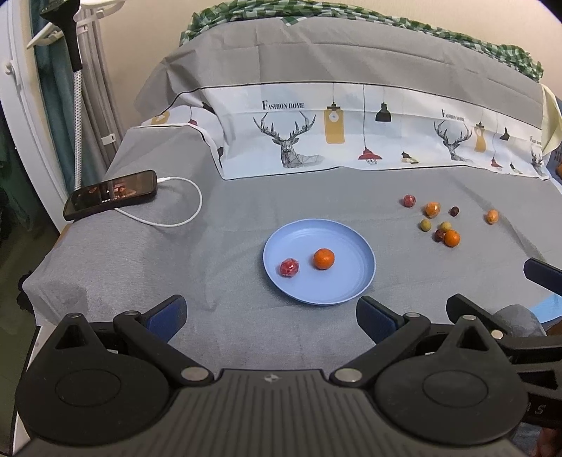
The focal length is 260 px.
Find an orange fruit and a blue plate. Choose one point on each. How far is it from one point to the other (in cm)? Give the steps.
Orange fruit: at (322, 259), depth ≈ 44.1 cm
Blue plate: at (346, 280), depth ≈ 43.0 cm
Difference in the image plane ≈ 5.3 cm
Depth difference = 44.1 - 43.0 = 1.1 cm
Total distance = sqrt(difference in the image plane^2 + depth difference^2) = sqrt(5.3^2 + 1.1^2) = 5.4 cm
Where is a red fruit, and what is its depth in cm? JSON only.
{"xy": [289, 265], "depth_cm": 42.8}
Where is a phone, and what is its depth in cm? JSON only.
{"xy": [137, 187], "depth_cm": 35.5}
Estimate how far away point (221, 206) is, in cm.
58.1
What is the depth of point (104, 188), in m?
0.354
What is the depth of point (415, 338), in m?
0.075
